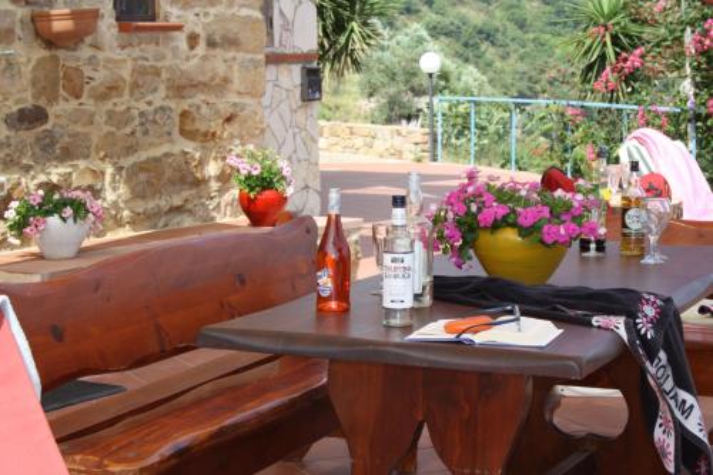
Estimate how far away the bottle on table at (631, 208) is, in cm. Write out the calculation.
Edge pixels: (634, 160), (631, 257)
Physical span ≈ 28.3 cm
Span in the image = √((634 - 631)² + (257 - 160)²) = 97 px
Focal length ≈ 1350 px
Depth = focal length · physical span / span in the image = 1350 · 28.3 / 97 = 393.9 cm
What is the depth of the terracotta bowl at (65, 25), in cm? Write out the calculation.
Edge pixels: (31, 18), (99, 16)
Physical span ≈ 28.9 cm
Span in the image = √((99 - 31)² + (18 - 16)²) = 68 px
Depth = focal length · physical span / span in the image = 1350 · 28.9 / 68 = 573.8 cm
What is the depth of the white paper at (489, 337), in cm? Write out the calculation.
Edge pixels: (413, 332), (563, 332)
Physical span ≈ 30.8 cm
Span in the image = 563 - 413 = 150 px
Depth = focal length · physical span / span in the image = 1350 · 30.8 / 150 = 277.2 cm
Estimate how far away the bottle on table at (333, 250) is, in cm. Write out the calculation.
Edge pixels: (333, 188), (333, 312)
Physical span ≈ 28.7 cm
Span in the image = 312 - 188 = 124 px
Depth = focal length · physical span / span in the image = 1350 · 28.7 / 124 = 312.5 cm
